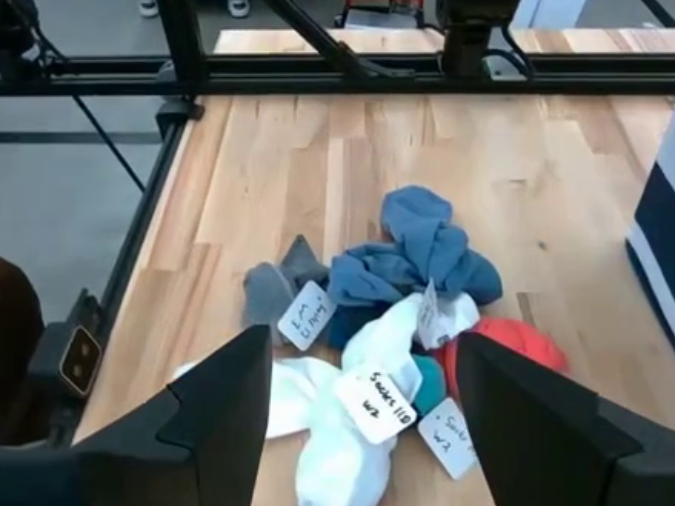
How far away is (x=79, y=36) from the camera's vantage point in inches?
92.94

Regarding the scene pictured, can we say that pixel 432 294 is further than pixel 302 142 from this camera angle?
No

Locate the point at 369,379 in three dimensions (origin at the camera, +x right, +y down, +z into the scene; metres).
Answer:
(0.021, 0.083, 0.328)

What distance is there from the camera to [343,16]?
219.8 cm

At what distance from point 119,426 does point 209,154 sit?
1.863 ft

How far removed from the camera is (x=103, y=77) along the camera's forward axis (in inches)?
27.02

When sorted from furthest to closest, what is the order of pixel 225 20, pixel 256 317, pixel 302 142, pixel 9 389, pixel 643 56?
pixel 225 20 → pixel 9 389 → pixel 643 56 → pixel 302 142 → pixel 256 317

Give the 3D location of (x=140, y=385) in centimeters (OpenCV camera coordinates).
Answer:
(-16.2, 10.8, 40.0)

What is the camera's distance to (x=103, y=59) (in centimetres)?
71.2

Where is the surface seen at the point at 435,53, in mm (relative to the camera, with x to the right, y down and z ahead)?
(138, -281, 713)

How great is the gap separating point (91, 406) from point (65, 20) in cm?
271.6

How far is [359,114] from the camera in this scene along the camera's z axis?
0.650 m

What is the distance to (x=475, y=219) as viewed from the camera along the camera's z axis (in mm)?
524

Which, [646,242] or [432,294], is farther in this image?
[646,242]

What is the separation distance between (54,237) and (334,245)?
133.4 centimetres

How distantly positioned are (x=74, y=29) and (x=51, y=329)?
8.440 feet

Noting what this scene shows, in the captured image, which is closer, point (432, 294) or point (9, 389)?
point (432, 294)

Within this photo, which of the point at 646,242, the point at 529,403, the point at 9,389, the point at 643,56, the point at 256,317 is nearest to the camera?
the point at 529,403

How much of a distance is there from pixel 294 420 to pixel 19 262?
1414 mm

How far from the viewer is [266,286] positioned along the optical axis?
1.307 ft

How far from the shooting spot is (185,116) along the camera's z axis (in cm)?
64.5

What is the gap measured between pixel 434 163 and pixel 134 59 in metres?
0.458

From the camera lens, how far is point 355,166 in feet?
1.902
